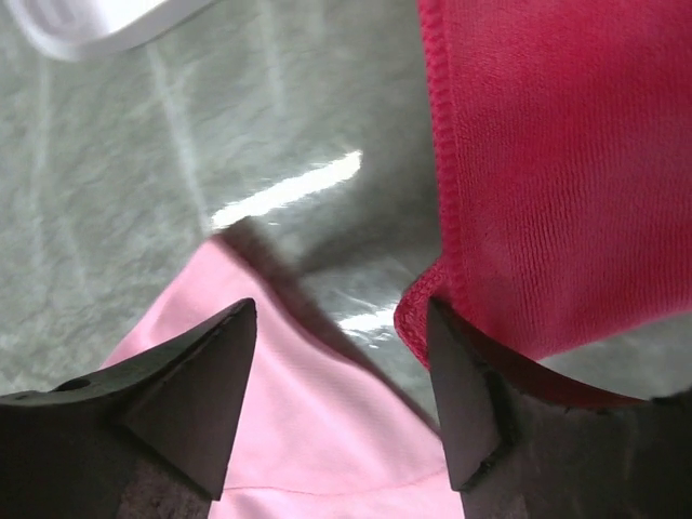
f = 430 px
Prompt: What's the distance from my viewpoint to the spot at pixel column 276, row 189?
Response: Roughly 15.1 cm

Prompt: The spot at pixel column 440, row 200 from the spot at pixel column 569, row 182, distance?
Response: Roughly 3.5 cm

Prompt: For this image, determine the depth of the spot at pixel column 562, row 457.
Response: Roughly 5.4 cm

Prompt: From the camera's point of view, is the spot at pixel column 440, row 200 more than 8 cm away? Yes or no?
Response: Yes

